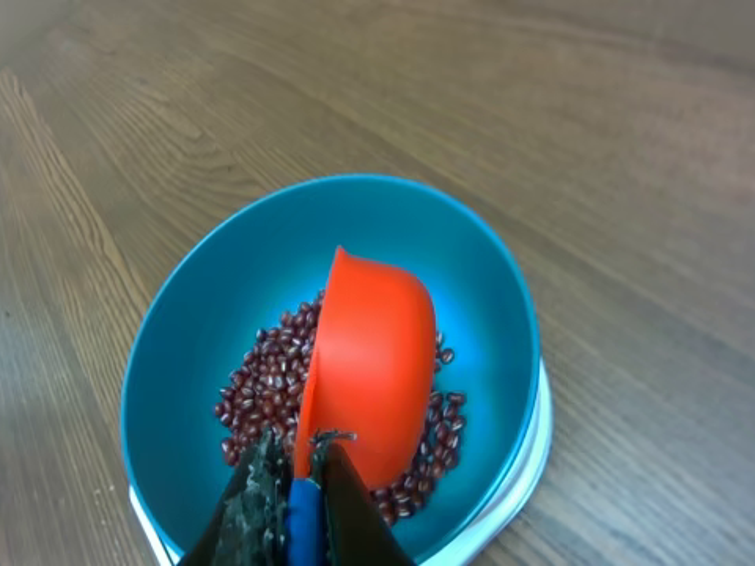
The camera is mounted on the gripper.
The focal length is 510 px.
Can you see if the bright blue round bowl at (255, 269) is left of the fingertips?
Yes
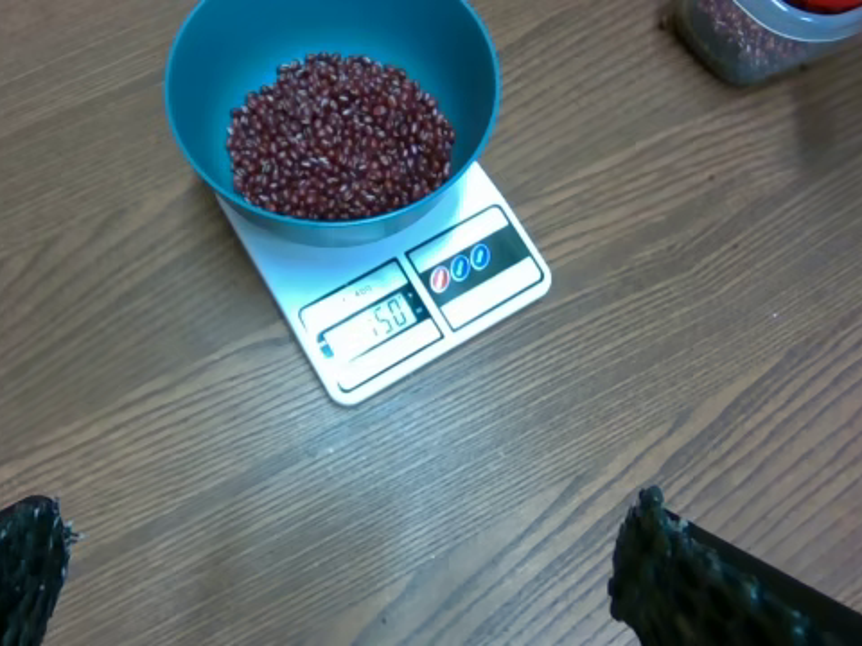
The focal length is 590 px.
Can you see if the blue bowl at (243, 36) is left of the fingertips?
Yes
